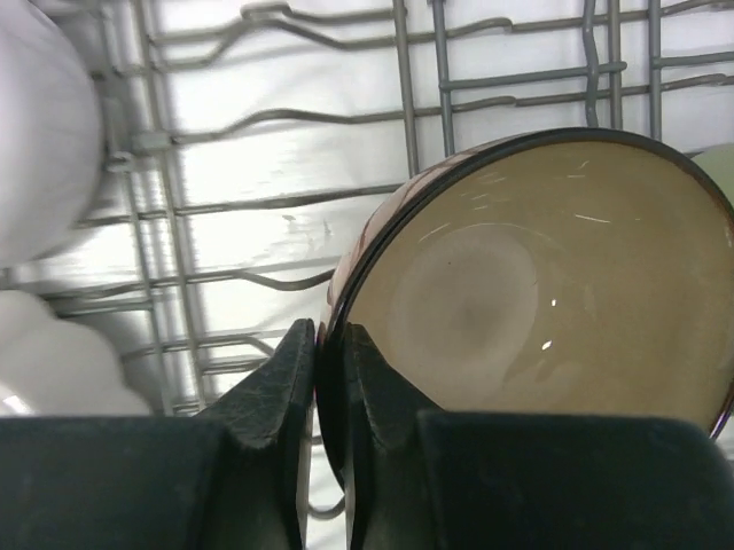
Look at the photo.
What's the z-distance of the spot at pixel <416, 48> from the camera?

20.0 cm

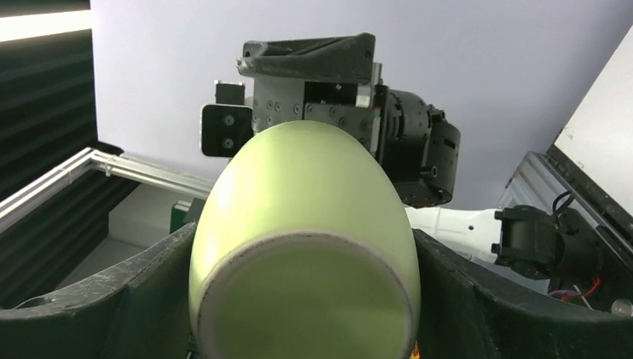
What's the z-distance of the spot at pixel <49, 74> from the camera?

256.8 cm

